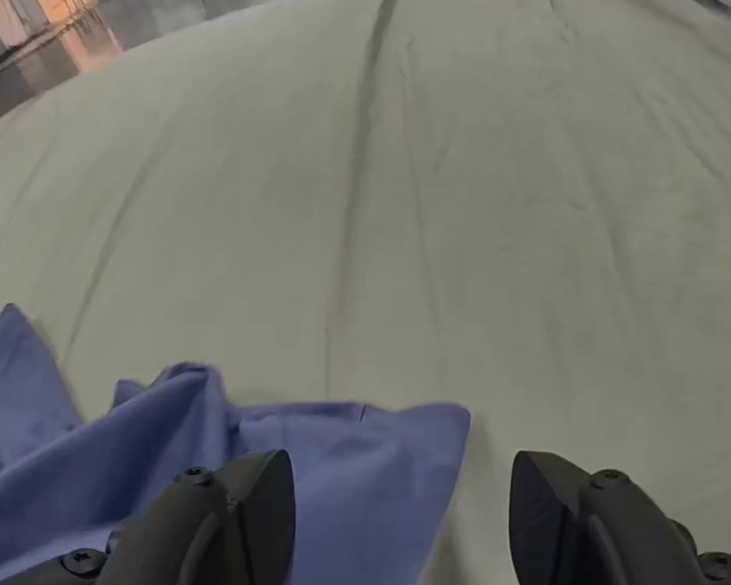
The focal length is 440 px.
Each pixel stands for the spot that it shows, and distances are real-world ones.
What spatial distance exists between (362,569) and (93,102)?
717mm

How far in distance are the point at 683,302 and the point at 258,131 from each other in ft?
1.155

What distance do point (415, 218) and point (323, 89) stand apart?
0.670 feet

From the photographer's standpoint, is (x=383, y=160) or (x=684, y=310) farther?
(x=383, y=160)

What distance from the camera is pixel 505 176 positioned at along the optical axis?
27.1 cm

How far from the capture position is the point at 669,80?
0.967 ft

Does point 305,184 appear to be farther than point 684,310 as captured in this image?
Yes

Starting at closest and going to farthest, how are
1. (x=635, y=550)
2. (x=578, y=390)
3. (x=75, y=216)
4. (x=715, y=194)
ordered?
(x=635, y=550) → (x=578, y=390) → (x=715, y=194) → (x=75, y=216)

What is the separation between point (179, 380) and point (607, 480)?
0.202 meters

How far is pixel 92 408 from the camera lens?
9.53 inches

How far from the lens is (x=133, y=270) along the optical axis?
0.305 metres

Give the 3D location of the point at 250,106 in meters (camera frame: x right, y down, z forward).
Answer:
(-0.117, -0.183, 0.407)

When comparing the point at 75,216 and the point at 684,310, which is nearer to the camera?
the point at 684,310

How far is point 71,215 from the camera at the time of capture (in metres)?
0.380

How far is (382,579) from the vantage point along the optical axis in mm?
156

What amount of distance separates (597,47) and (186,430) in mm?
460

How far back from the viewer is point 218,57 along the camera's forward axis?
0.522 metres

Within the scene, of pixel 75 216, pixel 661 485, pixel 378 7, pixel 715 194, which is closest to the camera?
pixel 661 485

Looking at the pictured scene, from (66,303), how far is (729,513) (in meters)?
0.441

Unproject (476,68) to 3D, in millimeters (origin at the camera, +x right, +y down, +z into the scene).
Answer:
(98, -202, 357)

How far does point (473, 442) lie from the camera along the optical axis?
0.612 ft

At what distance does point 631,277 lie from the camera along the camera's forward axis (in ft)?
0.688

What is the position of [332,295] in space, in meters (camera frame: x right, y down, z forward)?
(-0.019, 0.002, 0.250)
